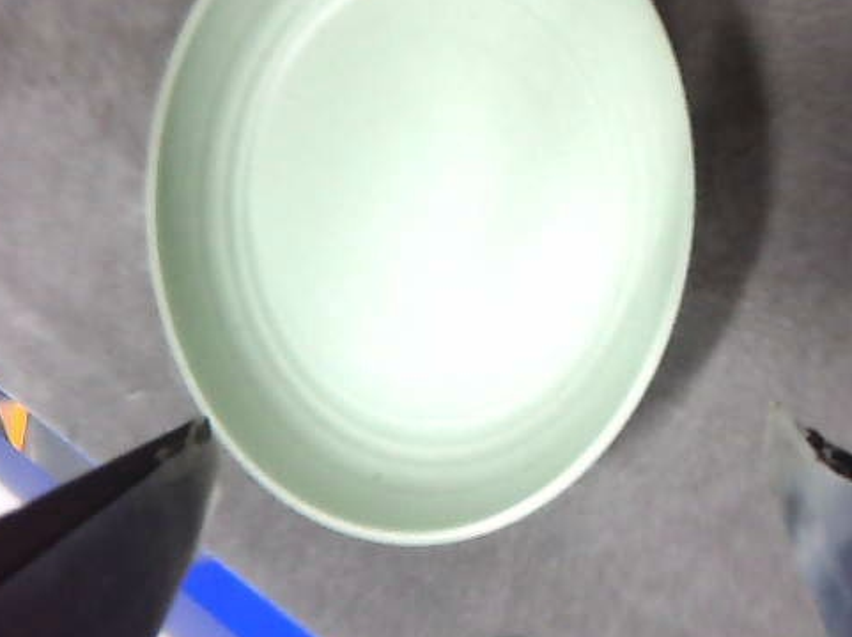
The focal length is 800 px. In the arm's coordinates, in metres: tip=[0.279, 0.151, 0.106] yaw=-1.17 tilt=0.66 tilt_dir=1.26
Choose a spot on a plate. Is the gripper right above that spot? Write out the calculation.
Plate: pixel (424, 190)
Going straight down, the gripper lands at: (639, 404)
Gap right in the picture ~ -0.077 m
Gap up in the picture ~ 0.061 m
Picture right, in the arm's axes = (cos(yaw), sin(yaw)) = (cos(-1.17), sin(-1.17)) = (0.390, -0.921)
Picture up, in the arm's axes = (-sin(yaw), cos(yaw)) = (0.921, 0.390)
Move = gap right * picture right + gap up * picture up = -0.077 * (0.390, -0.921) + 0.061 * (0.921, 0.390) = (0.026, 0.095) m
Target = tip + move = (0.279, 0.151) + (0.026, 0.095) = (0.305, 0.246) m
Distance to move = sqrt(0.026**2 + 0.095**2) = 0.098 m
Lined up (within 0.02 m)? 0.098 >= 0.02, so no
